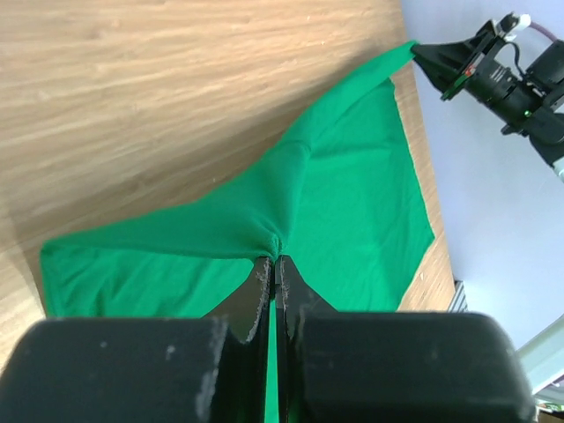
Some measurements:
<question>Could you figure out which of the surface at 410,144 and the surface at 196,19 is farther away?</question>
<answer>The surface at 410,144.</answer>
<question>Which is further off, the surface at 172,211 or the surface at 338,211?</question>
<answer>The surface at 338,211.</answer>
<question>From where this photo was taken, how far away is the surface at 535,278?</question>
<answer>0.758 metres.</answer>
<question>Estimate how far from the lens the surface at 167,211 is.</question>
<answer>0.288 metres.</answer>
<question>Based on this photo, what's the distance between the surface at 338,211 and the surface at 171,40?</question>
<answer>0.288 metres.</answer>
